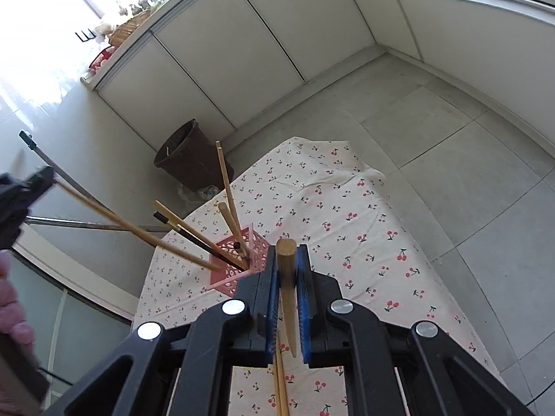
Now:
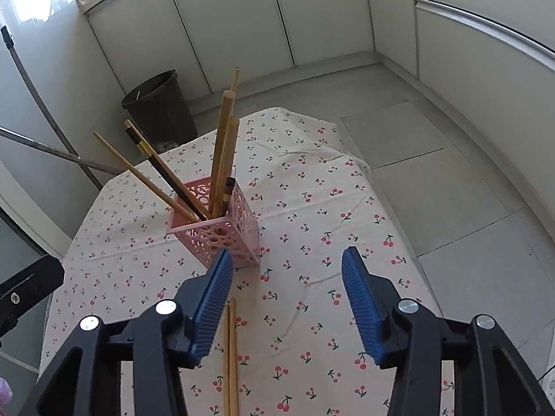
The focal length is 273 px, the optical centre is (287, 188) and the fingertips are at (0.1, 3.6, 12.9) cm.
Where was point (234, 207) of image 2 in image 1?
[259, 255]
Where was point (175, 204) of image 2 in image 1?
[210, 264]
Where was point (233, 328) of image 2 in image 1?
[278, 354]
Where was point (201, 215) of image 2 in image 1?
[236, 265]
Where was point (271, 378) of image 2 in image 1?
[313, 391]
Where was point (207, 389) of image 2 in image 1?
[264, 406]
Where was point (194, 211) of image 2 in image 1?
[229, 264]
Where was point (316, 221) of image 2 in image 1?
[337, 248]
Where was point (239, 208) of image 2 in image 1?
[264, 255]
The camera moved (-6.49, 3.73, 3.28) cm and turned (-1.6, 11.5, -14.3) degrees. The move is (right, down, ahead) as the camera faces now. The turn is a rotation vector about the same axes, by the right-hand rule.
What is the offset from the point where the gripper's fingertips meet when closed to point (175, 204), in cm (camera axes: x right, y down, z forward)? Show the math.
Same point in image 1: (210, 264)
Lens distortion: small
Without the rotation = (210, 264) rotated by (1.6, -11.5, 14.3) degrees = (130, 232)
Shift in x = 130 - 175 = -45 px
Pixels from centre = 130 - 287 = -157 px
Depth = (focal length * move right - pixels from centre * move ahead) / shift = (273 * (-6.49) - (-157) * 3.28) / (-45) = (-1771.77 - (-514.96)) / (-45) = -1256.81 / (-45) = 27.9 cm
Right of the camera ≈ -12.2 cm
Down from the camera ≈ 1.7 cm
From the fingertips = (right, down, depth) - fingertips = (-12.2, 1.7, 27.9) - (0.1, 3.6, 12.9) = (-12.3, -1.9, 15.0) cm
Between the fingers? no
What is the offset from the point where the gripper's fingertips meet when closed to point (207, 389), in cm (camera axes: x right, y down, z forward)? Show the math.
Same point in image 1: (264, 406)
Lens distortion: too large to triangulate
Estimated depth ≈ 22.4 cm
Right of the camera ≈ -8.7 cm
Down from the camera ≈ 21.7 cm
From the fingertips = (right, down, depth) - fingertips = (-8.7, 21.7, 22.4) - (0.1, 3.6, 12.9) = (-8.8, 18.1, 9.5) cm
Between the fingers? no
